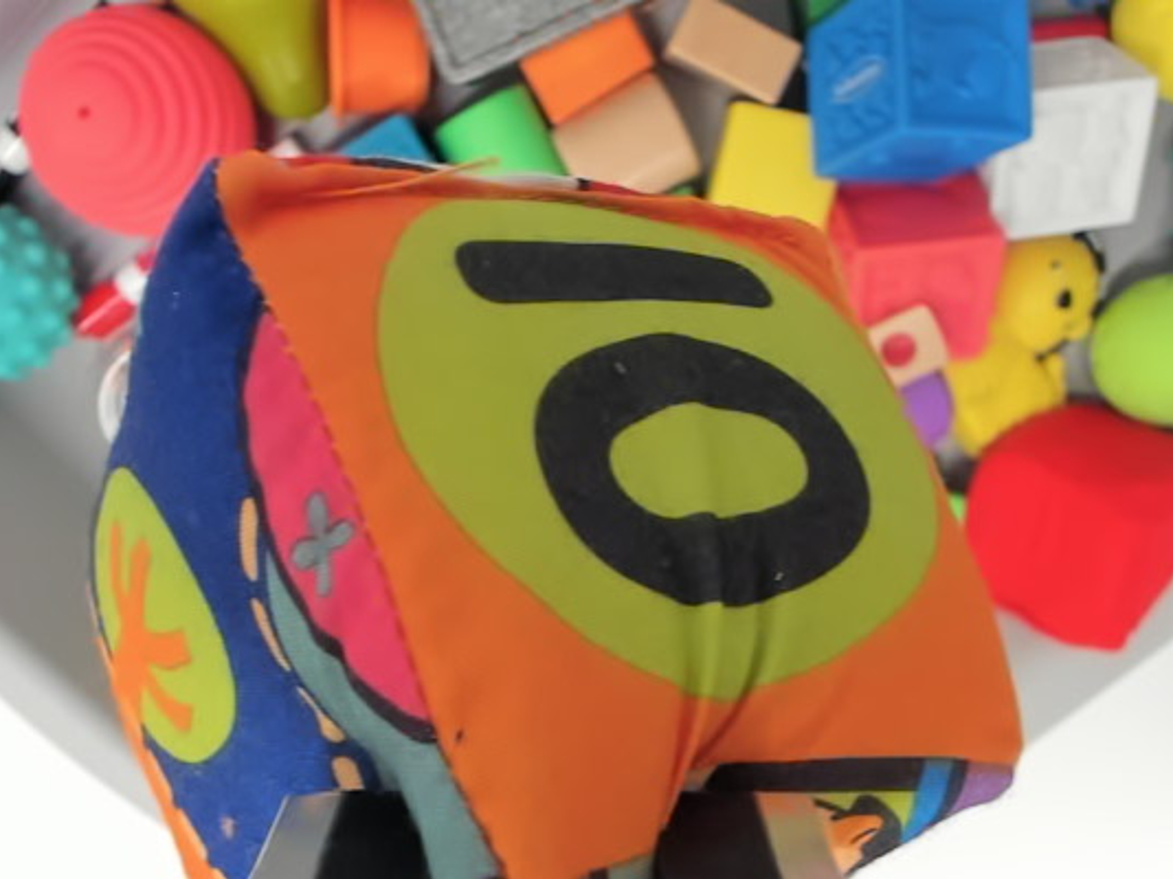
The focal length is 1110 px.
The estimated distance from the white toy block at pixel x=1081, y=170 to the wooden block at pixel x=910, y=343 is 8.6 centimetres.
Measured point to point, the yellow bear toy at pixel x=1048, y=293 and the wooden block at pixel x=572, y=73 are 20.6 centimetres apart.
